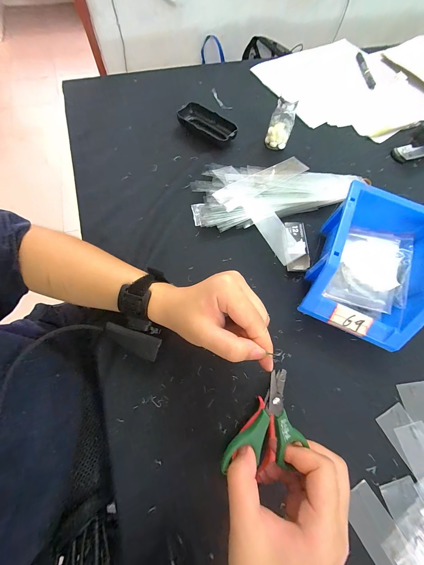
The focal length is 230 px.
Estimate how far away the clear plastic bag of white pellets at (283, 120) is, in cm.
39.3
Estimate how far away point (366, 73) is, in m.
0.507
